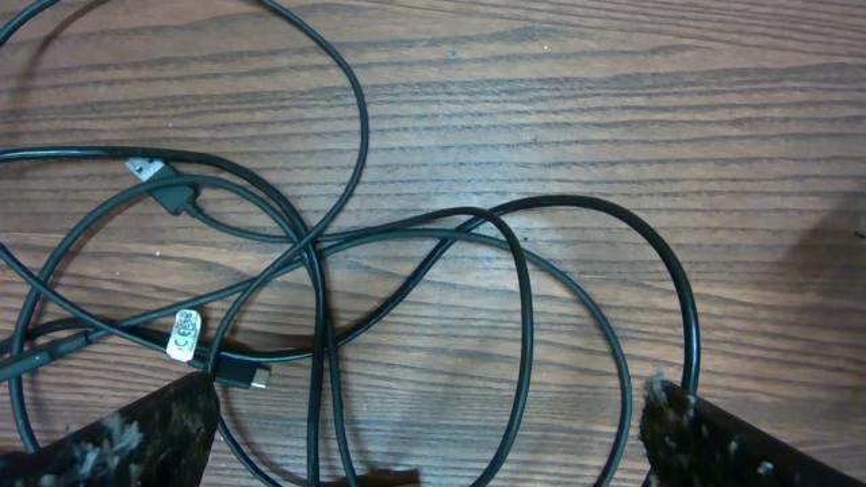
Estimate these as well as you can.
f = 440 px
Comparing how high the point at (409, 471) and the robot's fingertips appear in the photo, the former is lower.
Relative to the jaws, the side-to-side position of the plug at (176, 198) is 113 mm left.
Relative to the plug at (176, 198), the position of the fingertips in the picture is lower.
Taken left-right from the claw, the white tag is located 106 mm left.
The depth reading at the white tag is 189 mm.
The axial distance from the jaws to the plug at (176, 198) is 111 mm.
